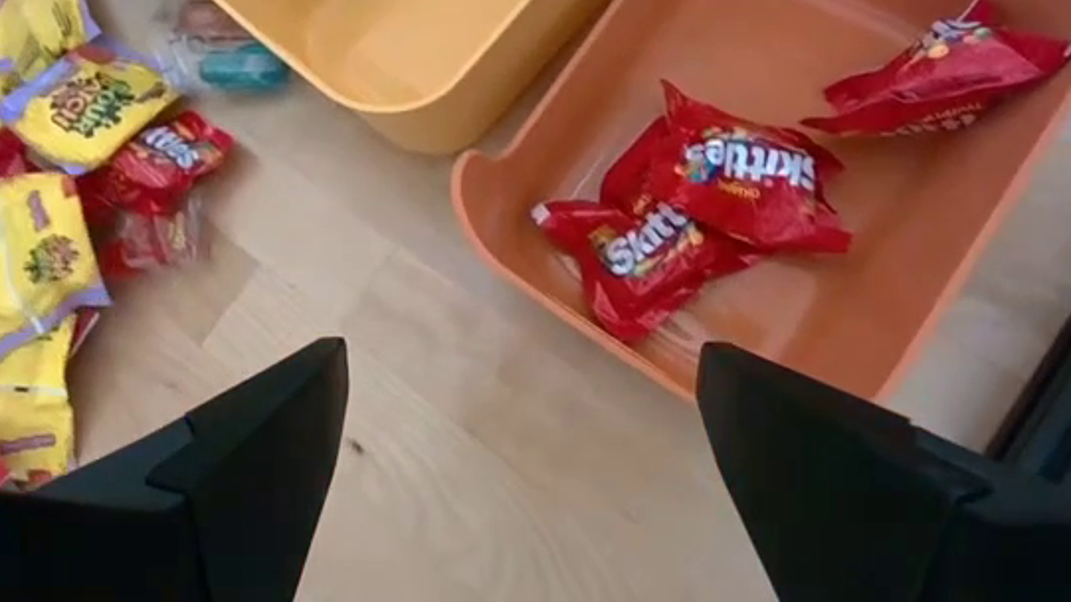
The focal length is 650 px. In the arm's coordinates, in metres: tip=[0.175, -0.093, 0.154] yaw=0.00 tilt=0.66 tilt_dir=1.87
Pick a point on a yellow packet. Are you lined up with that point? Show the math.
Yellow packet: at (16, 234)
Going straight down, the gripper lands at: (584, 400)
Offset right in the picture ≈ -0.247 m
Offset up in the picture ≈ 0.073 m
Picture right, in the arm's axes = (cos(yaw), sin(yaw)) = (cos(0.00), sin(0.00)) = (1.000, 0.000)
Picture up, in the arm's axes = (-sin(yaw), cos(yaw)) = (0.000, 1.000)
Move = offset right * picture right + offset up * picture up = -0.247 * (1.000, 0.000) + 0.073 * (0.000, 1.000) = (-0.247, 0.073) m
Goal = tip + move = (0.175, -0.093) + (-0.247, 0.073) = (-0.072, -0.020) m
Length of the move = sqrt((-0.247)^2 + 0.073^2) = 0.258 m
Lined up (within 0.02 m)? 0.258 >= 0.02, so no
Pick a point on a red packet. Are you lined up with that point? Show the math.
Red packet: at (974, 60)
Going straight down, the gripper lands at: (584, 400)
Offset right in the picture ≈ 0.139 m
Offset up in the picture ≈ 0.107 m
Picture right, in the arm's axes = (cos(yaw), sin(yaw)) = (cos(0.00), sin(0.00)) = (1.000, 0.000)
Picture up, in the arm's axes = (-sin(yaw), cos(yaw)) = (0.000, 1.000)
Move = offset right * picture right + offset up * picture up = 0.139 * (1.000, 0.000) + 0.107 * (0.000, 1.000) = (0.139, 0.107) m
Goal = tip + move = (0.175, -0.093) + (0.139, 0.107) = (0.314, 0.014) m
Length of the move = sqrt(0.139^2 + 0.107^2) = 0.175 m
Lined up (within 0.02 m)? 0.175 >= 0.02, so no
